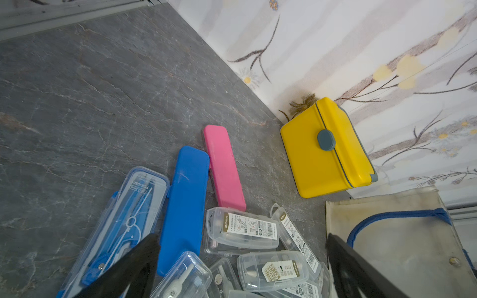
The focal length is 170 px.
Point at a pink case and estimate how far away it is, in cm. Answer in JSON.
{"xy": [224, 174], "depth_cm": 28.4}
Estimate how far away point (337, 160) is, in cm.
36.0
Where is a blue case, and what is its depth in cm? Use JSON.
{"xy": [181, 236], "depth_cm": 20.5}
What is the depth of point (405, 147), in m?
0.53
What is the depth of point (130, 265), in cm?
7.5
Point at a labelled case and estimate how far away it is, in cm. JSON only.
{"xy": [128, 218], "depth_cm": 18.0}
